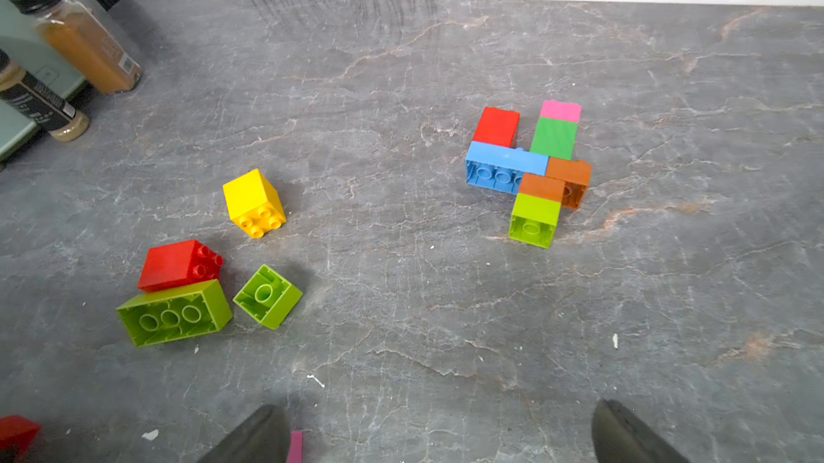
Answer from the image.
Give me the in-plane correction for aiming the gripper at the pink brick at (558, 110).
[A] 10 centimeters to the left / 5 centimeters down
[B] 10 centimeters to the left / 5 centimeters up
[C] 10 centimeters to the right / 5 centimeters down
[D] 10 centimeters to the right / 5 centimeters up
D
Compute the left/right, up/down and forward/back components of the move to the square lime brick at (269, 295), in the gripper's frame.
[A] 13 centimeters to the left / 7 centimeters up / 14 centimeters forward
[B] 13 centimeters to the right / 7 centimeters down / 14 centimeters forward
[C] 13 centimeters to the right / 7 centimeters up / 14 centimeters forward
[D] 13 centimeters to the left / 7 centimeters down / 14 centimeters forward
D
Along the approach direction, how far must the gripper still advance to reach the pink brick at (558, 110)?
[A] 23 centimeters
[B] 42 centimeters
A
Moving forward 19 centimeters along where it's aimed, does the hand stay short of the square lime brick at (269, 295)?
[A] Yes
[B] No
B
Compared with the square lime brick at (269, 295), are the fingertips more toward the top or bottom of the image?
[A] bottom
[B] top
A
